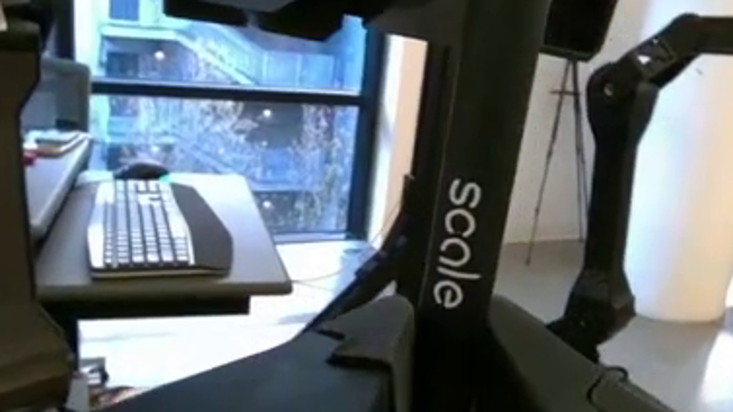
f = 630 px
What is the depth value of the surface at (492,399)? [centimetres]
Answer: approximately 7.3 centimetres
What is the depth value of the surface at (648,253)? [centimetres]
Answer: approximately 321.3 centimetres
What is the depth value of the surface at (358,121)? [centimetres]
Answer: approximately 369.8 centimetres
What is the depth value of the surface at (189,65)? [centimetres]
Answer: approximately 342.4 centimetres
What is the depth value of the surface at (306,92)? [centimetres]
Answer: approximately 359.7 centimetres
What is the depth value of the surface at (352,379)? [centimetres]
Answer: approximately 6.7 centimetres
